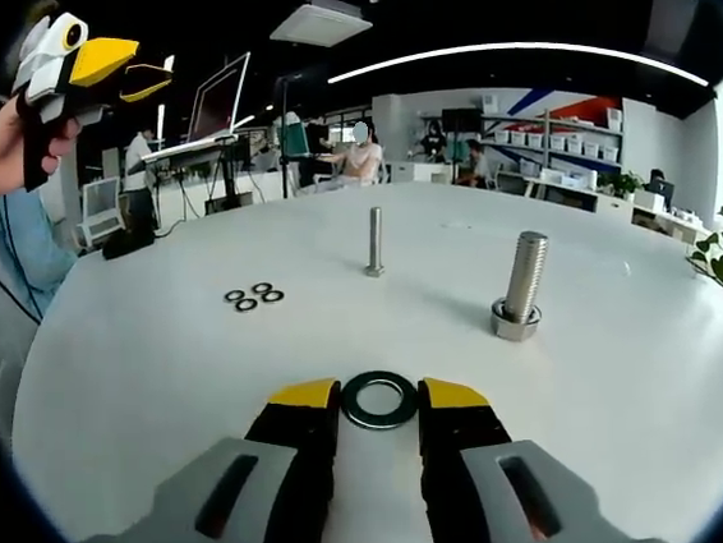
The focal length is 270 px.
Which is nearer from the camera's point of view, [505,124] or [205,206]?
[205,206]

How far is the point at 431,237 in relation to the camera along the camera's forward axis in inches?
13.84

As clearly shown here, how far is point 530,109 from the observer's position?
3.127 meters

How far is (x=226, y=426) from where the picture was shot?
0.098 metres

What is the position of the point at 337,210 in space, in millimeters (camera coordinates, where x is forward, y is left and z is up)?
(530, 48, 123)

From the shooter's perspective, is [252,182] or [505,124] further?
[505,124]

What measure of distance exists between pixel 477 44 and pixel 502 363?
170.21 inches

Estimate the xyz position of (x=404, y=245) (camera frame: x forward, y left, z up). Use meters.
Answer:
(0.320, -0.051, 0.031)

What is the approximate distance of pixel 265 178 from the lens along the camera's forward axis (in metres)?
1.905

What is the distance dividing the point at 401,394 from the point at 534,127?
4.703 meters

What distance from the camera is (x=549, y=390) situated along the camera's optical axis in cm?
10.6

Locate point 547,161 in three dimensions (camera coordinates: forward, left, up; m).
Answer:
(3.115, -2.810, 1.642)

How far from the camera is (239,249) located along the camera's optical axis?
1.059 feet

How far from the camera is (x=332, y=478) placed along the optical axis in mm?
77

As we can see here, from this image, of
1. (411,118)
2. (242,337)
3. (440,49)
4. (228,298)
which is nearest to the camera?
(242,337)

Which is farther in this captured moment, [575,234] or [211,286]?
[575,234]

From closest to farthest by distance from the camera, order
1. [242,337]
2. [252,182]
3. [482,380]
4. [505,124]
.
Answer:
1. [482,380]
2. [242,337]
3. [252,182]
4. [505,124]

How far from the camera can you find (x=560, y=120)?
9.189 ft

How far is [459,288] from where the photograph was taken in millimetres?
218

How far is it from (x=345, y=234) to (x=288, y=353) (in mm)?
241

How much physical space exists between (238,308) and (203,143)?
1.655 ft

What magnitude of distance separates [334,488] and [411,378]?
0.230 ft

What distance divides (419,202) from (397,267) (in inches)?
15.29
